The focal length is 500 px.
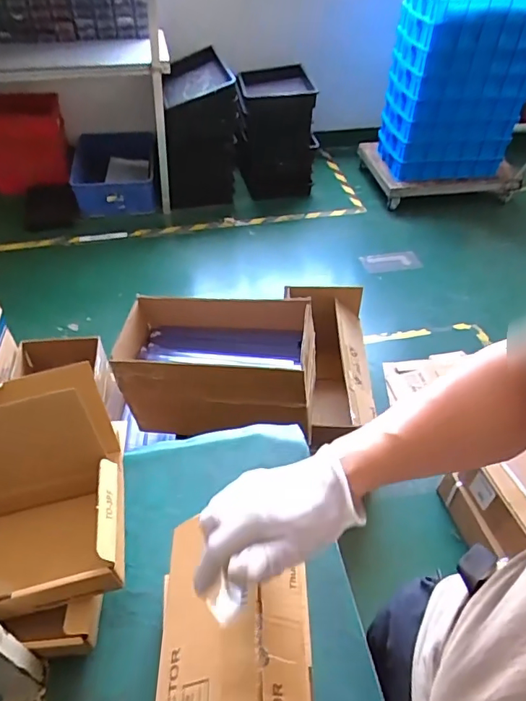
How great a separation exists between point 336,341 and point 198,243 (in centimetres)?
113.7

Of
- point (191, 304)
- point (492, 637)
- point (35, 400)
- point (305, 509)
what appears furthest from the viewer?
point (191, 304)

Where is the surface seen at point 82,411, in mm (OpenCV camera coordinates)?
(-241, 82, 664)

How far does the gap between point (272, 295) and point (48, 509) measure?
7.424ft

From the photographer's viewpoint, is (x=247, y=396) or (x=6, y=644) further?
(x=247, y=396)

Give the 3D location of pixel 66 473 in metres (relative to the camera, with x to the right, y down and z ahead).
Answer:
(-0.285, 0.178, 0.719)

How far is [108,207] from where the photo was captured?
2.635 m

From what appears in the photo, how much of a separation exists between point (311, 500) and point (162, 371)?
81.5cm

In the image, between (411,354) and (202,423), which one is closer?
(202,423)

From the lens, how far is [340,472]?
0.411 m

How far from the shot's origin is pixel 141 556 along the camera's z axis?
732 millimetres

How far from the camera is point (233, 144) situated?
2.709 metres

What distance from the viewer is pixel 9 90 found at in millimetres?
2330

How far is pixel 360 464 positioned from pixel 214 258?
233.2 centimetres

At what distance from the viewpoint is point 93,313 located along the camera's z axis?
7.222 feet

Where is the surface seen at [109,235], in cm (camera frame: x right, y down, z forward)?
(-81.2, -60.9, 262.3)

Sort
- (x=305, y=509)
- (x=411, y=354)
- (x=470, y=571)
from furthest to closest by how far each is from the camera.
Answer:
(x=411, y=354) > (x=470, y=571) > (x=305, y=509)

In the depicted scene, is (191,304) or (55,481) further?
(191,304)

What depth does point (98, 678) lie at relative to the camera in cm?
61.9

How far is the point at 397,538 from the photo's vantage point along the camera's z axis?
4.797ft

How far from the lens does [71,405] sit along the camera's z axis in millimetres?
651

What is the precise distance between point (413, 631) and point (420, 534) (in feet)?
3.088

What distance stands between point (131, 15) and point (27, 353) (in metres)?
1.843
